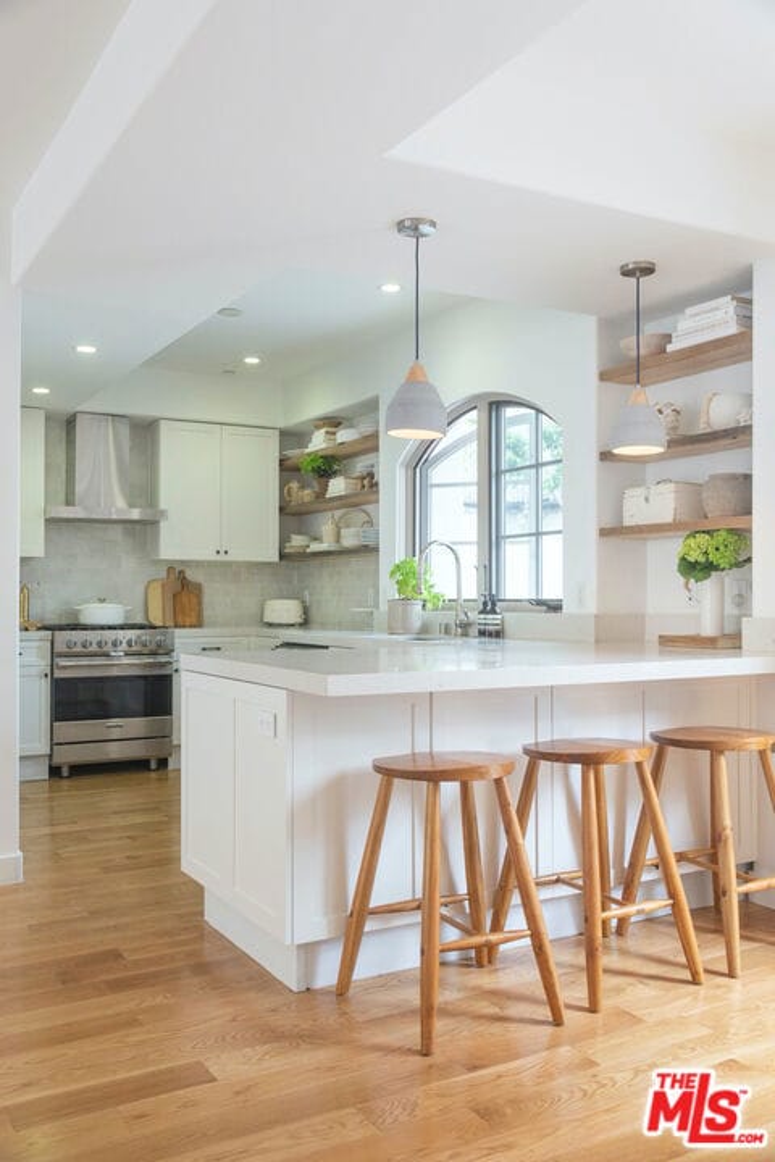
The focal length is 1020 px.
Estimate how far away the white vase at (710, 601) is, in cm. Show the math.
Edge pixels: (713, 574), (713, 637)
Real span: about 23.8 cm
Span in pixels = 637 - 574 = 63 px
Depth = focal length * real span / span in pixels = 1020 * 23.8 / 63 = 385.3 cm
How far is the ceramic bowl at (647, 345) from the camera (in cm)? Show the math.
Edge pixels: (620, 346), (670, 339)
Real span: about 20.5 cm
Span in pixels = sqrt((670 - 620)^2 + (346 - 339)^2) = 50 px
Depth = focal length * real span / span in pixels = 1020 * 20.5 / 50 = 418.2 cm
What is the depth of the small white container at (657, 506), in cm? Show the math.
Edge pixels: (622, 505), (701, 500)
Real span: about 31.7 cm
Span in pixels = sqrt((701 - 622)^2 + (505 - 500)^2) = 79 px
Depth = focal length * real span / span in pixels = 1020 * 31.7 / 79 = 409.3 cm
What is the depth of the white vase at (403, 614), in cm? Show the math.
Edge pixels: (405, 598), (405, 635)
Real span: about 19.7 cm
Span in pixels = 635 - 598 = 37 px
Depth = focal length * real span / span in pixels = 1020 * 19.7 / 37 = 543.1 cm
